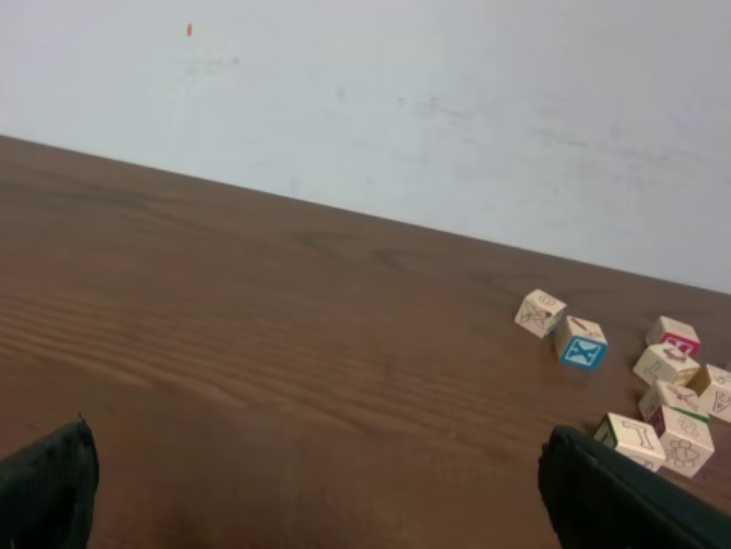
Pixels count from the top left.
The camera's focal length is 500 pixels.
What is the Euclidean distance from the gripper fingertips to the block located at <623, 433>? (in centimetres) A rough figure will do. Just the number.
31

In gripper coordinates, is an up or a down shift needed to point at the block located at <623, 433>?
down

